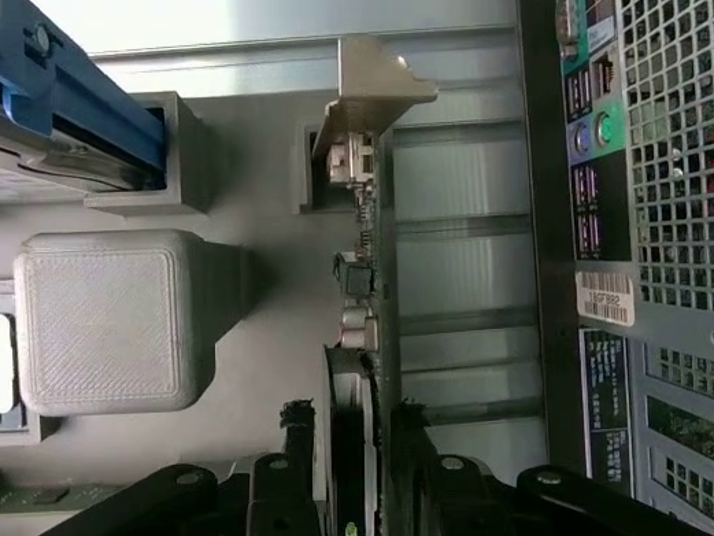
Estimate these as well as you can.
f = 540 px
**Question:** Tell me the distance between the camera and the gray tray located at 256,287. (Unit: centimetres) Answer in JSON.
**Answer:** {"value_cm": 21.9}

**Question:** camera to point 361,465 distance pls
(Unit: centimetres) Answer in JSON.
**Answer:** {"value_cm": 14.8}

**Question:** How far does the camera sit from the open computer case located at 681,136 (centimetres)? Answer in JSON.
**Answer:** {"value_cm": 15.4}

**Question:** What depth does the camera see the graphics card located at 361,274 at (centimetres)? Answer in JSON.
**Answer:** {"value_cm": 15.4}

